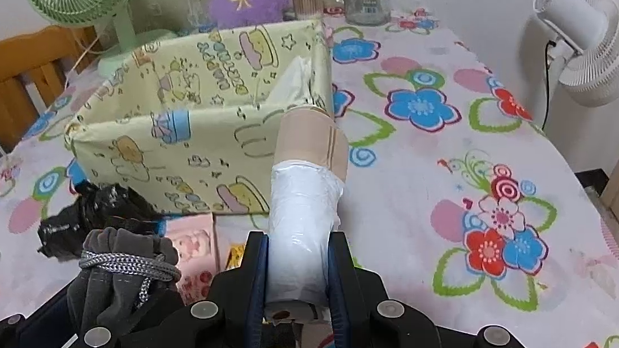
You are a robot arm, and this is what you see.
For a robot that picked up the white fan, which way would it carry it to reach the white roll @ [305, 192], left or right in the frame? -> left
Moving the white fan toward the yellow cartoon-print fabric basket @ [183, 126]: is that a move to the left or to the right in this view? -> left
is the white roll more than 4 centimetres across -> no
